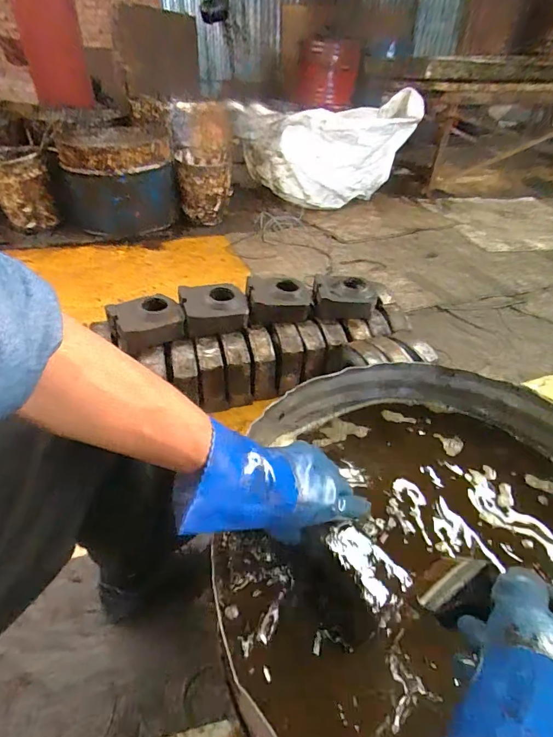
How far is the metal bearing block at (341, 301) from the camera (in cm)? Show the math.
Endpoints: (313, 298), (378, 298)
True span ≈ 20.4 cm
Span in the image = 378 - 313 = 65 px
Focal length ≈ 400 px
Depth = focal length * true span / span in the image = 400 * 20.4 / 65 = 125.5 cm
